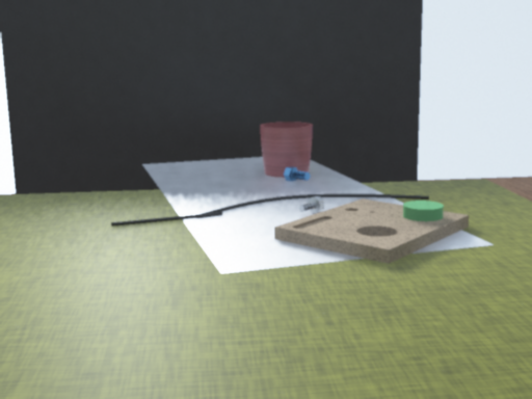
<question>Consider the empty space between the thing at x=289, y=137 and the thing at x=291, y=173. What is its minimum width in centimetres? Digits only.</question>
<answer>1.2</answer>
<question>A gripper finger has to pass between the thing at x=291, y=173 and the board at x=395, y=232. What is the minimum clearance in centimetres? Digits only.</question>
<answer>16.7</answer>
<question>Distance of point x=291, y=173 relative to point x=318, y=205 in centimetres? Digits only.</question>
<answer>19.7</answer>
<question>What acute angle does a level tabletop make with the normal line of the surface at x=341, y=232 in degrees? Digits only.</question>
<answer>90</answer>
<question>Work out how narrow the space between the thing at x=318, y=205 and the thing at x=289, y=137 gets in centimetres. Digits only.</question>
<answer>20.8</answer>
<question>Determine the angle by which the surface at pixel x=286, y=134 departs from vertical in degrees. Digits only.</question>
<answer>2</answer>
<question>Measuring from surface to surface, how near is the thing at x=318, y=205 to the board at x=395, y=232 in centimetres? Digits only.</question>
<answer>2.2</answer>
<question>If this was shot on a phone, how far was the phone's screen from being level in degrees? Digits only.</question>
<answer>77</answer>
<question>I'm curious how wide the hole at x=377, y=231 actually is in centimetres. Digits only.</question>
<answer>4.0</answer>
